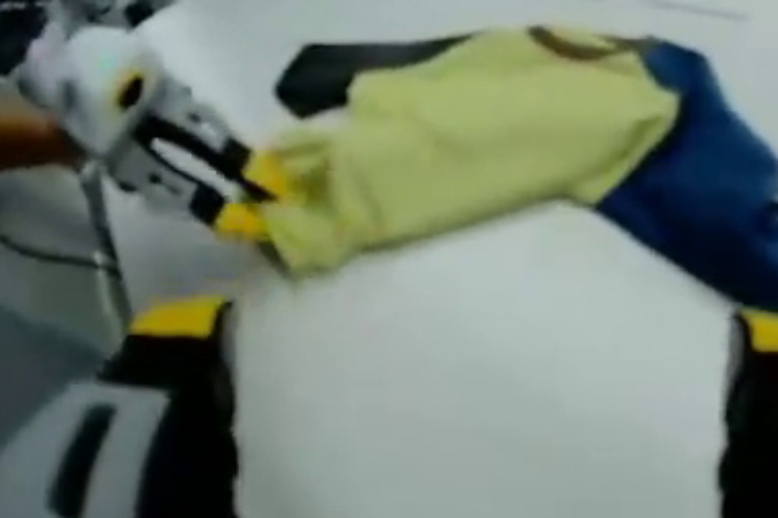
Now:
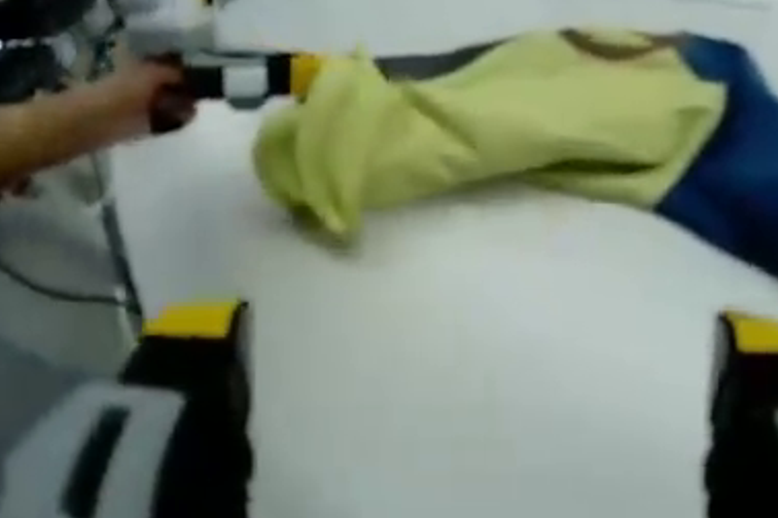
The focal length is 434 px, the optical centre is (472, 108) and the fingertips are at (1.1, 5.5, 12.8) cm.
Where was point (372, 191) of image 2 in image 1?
[344, 180]
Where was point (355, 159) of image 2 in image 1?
[326, 148]
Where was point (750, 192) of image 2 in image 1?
[690, 200]
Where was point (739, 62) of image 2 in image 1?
[697, 71]
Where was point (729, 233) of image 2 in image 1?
[664, 239]
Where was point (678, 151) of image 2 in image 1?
[625, 155]
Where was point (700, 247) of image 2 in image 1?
[642, 253]
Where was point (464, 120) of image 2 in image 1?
[429, 112]
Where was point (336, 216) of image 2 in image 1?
[311, 208]
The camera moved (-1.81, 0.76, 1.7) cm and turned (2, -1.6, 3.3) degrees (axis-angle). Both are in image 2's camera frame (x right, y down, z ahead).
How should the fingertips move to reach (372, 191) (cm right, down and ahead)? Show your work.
Same point in image 1: (344, 180)
Lens distortion: too large to triangulate
Depth ≈ 28.4 cm
Right of the camera ≈ -6.7 cm
Down from the camera ≈ 5.6 cm
From the fingertips = (right, down, depth) − fingertips = (-6.7, 5.6, 28.4) − (1.1, 5.5, 12.8) = (-7.8, 0.1, 15.6) cm
Between the fingers? no
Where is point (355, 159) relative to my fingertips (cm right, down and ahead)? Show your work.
Same point in image 1: (326, 148)
Lens distortion: too large to triangulate
Depth ≈ 27.8 cm
Right of the camera ≈ -7.7 cm
Down from the camera ≈ 3.3 cm
From the fingertips = (right, down, depth) − fingertips = (-7.7, 3.3, 27.8) − (1.1, 5.5, 12.8) = (-8.8, -2.2, 15.0) cm
Between the fingers? no
